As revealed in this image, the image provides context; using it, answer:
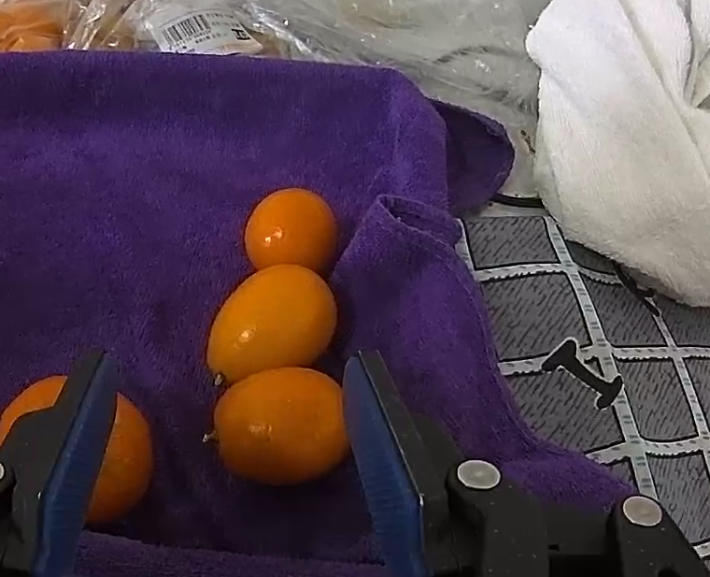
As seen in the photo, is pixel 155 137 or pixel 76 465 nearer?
pixel 76 465

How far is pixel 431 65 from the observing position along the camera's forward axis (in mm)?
291

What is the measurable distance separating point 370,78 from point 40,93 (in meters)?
0.152

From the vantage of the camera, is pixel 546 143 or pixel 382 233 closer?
pixel 382 233

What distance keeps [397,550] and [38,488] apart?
0.052 m

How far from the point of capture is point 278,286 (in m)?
0.163

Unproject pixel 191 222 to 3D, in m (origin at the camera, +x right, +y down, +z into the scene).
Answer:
(-0.061, -0.025, 0.210)

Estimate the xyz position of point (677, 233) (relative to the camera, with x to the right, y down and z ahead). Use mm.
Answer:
(122, -16, 191)

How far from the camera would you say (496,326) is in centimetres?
20.5

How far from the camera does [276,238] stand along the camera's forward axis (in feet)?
0.598

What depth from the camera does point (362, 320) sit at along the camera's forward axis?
179mm

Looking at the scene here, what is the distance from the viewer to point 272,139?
0.240 metres

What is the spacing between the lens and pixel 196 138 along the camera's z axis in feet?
0.780

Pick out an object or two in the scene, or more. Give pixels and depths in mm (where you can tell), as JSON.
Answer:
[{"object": "bunched white cloth", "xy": [659, 161], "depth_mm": 192}, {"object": "mandarin", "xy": [117, 455]}, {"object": "kumquat", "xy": [280, 425], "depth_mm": 140}]

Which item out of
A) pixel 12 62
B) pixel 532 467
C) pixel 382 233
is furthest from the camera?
pixel 12 62

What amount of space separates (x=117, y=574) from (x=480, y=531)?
78 mm

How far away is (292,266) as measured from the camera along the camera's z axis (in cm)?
16.8

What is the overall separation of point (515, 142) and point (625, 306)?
0.100 meters
